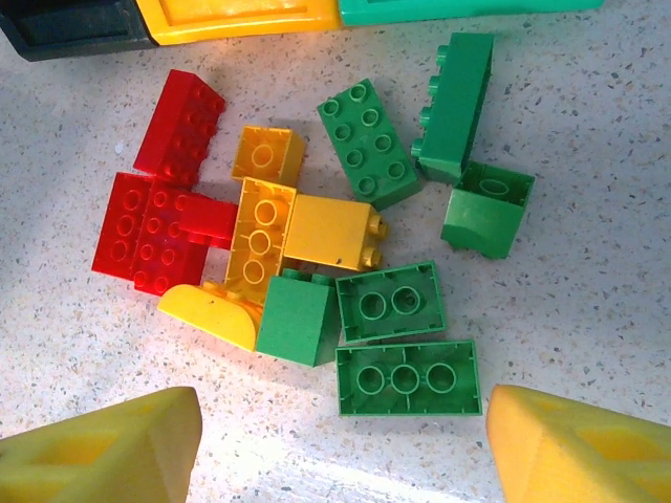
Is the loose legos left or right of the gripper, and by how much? 0.012 m left
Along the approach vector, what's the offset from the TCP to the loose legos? ~0.112 m
